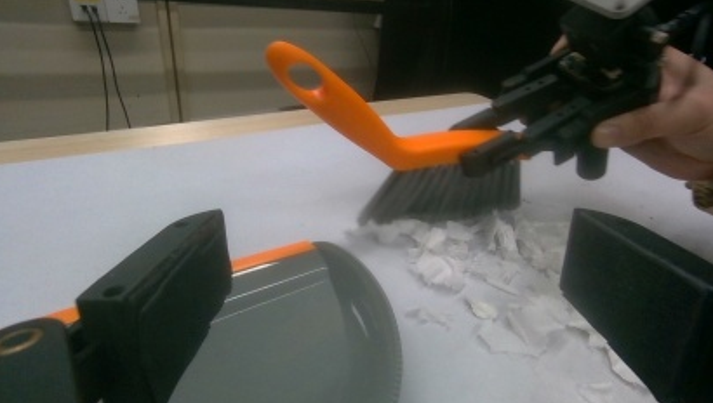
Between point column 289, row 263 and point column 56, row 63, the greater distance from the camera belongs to point column 56, row 63.
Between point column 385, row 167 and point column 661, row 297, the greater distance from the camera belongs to point column 385, row 167.
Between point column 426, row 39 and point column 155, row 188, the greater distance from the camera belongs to point column 426, row 39.
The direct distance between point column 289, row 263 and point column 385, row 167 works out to 6.8 inches.
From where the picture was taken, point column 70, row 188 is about 11.2 inches away.
